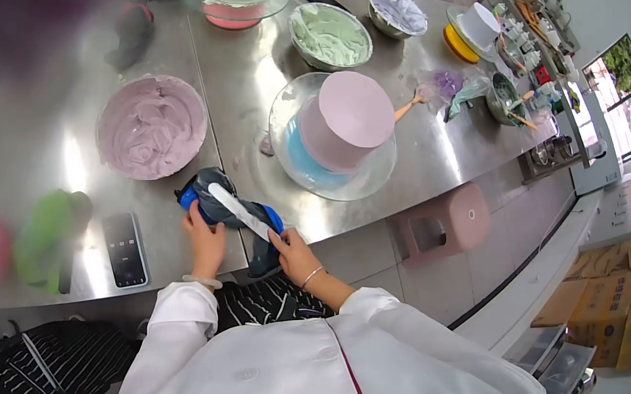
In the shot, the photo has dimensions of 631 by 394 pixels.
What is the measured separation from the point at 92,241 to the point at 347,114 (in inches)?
22.27

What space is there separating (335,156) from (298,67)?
0.34 m

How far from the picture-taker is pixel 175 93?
54.2 centimetres

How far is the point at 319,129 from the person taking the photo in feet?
1.92

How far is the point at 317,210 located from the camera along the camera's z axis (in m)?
0.66

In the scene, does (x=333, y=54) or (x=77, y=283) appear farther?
(x=333, y=54)

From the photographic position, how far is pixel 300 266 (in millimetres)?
540

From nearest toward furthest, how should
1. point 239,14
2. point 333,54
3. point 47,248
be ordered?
point 47,248
point 239,14
point 333,54

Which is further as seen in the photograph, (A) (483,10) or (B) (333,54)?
(A) (483,10)

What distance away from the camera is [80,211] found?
468 millimetres

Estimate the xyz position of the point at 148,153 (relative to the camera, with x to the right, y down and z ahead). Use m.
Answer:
(-0.349, -0.090, 0.538)

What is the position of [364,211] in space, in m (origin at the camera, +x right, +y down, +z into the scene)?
(0.120, 0.035, 0.702)

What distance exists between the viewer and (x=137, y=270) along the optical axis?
490 millimetres

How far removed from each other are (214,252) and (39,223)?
0.42 meters

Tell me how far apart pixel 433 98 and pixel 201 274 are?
84.4 centimetres

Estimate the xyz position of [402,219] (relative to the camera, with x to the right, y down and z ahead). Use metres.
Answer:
(0.463, 0.124, 1.506)

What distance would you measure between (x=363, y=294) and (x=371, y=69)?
663 mm

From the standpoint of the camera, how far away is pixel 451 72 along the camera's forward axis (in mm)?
938

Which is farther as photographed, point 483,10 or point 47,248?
point 483,10

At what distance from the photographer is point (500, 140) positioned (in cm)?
103.6

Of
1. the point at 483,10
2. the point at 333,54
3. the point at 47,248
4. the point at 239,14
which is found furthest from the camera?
the point at 483,10

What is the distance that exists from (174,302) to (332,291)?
0.895 feet

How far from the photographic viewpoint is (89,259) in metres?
0.45
